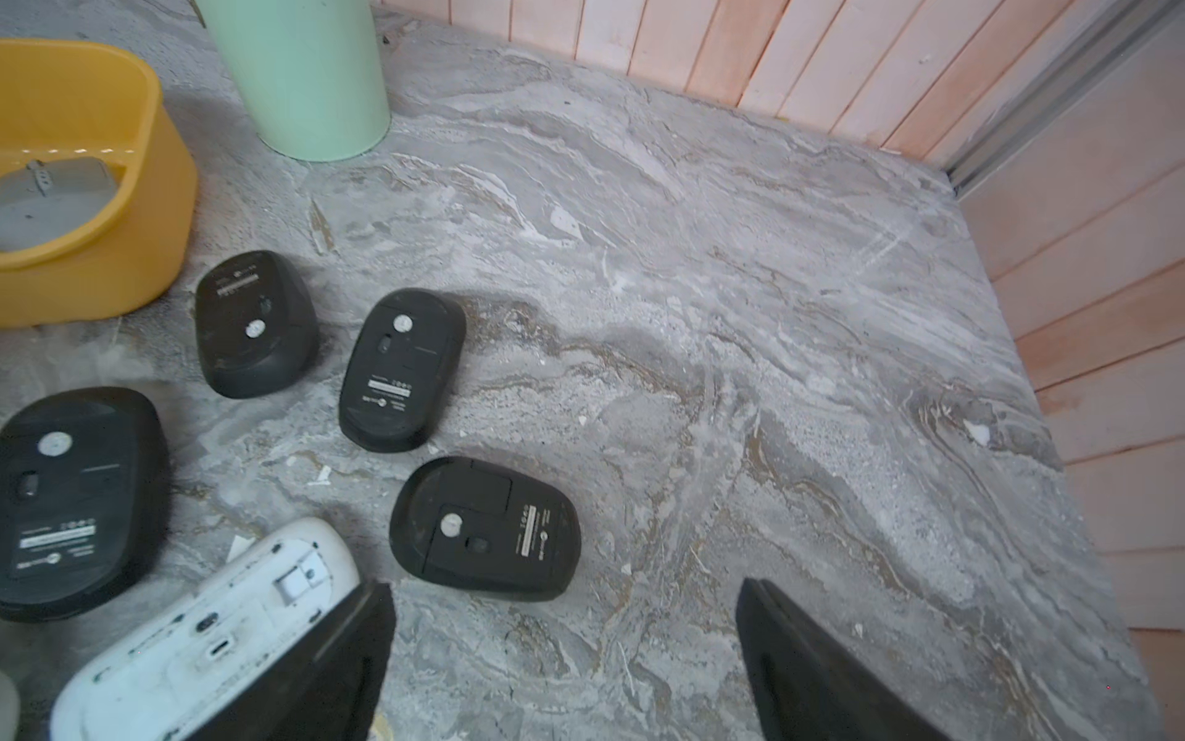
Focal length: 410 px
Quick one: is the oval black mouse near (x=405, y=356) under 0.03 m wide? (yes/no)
no
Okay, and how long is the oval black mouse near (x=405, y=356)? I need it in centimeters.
9 cm
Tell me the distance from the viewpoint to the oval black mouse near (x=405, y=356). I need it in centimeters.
24 cm
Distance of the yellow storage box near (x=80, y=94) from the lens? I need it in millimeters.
267 mm
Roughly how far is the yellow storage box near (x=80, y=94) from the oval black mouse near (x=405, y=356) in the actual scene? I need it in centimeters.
27 cm
